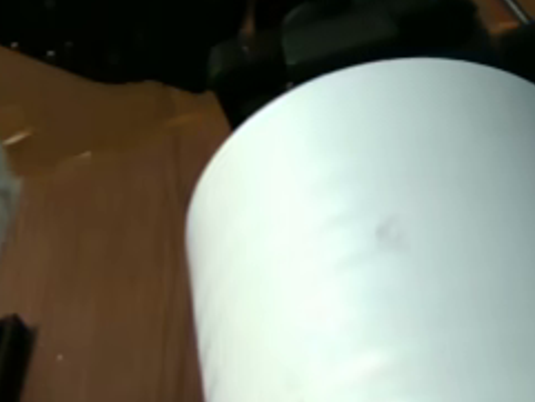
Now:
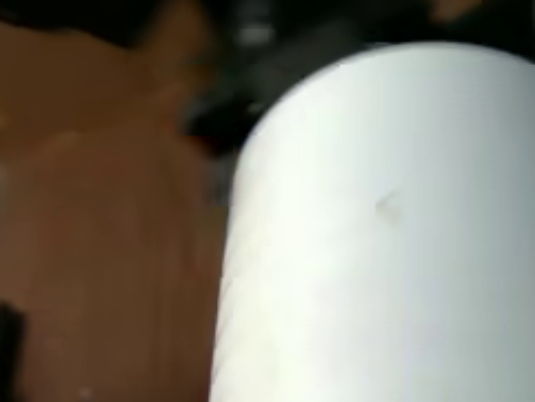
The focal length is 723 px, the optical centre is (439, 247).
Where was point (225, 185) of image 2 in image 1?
moved
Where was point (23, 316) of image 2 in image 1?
[33, 330]
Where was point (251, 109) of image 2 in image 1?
moved
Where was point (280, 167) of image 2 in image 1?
moved
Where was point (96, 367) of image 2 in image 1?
[101, 388]
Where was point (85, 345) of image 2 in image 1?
[92, 365]
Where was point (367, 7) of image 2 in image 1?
moved
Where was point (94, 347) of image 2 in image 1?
[101, 368]
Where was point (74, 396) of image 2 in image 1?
out of view
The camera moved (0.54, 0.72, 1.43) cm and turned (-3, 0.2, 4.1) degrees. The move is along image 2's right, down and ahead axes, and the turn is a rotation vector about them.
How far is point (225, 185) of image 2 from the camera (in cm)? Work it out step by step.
Same point in image 1: it moved, so can't triangulate
Depth ~ 15.9 cm
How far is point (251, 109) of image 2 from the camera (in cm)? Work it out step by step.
Same point in image 1: it moved, so can't triangulate
Depth ~ 15.6 cm
